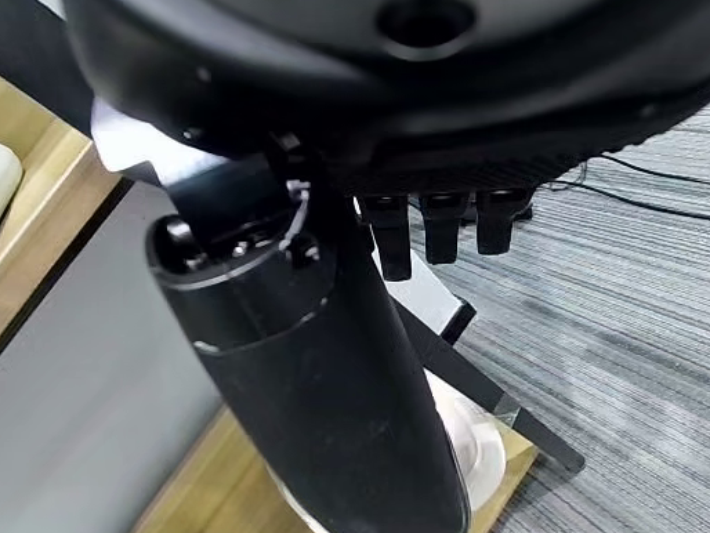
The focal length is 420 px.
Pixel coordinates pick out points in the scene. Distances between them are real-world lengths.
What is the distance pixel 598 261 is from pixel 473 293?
22.9 cm

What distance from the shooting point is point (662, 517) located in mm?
475

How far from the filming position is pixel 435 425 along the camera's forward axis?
75mm

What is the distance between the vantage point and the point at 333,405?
0.06 m

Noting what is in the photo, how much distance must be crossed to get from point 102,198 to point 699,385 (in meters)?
0.69

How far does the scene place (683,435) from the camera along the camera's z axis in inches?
19.86

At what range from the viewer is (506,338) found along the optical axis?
725 mm

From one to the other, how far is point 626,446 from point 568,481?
0.306 ft

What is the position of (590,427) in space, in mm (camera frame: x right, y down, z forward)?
(345, 235, 572)

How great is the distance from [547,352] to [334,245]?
701 millimetres

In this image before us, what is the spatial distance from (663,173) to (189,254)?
2.842 ft

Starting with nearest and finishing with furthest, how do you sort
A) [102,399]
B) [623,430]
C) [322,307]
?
[322,307], [102,399], [623,430]

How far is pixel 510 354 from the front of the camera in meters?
0.70

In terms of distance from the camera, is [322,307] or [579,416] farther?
[579,416]

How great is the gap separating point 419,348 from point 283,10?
0.26m

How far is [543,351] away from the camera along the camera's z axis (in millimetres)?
672

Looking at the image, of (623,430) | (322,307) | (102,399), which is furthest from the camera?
(623,430)

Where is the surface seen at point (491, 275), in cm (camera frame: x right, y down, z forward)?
(27.1, 1.6, 81.0)

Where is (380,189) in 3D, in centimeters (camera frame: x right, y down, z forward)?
(0.4, -1.2, 6.8)

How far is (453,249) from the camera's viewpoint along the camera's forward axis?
0.517 feet

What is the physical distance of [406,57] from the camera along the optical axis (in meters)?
0.04

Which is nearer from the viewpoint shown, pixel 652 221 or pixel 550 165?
pixel 550 165

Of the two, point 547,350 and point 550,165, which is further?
point 547,350
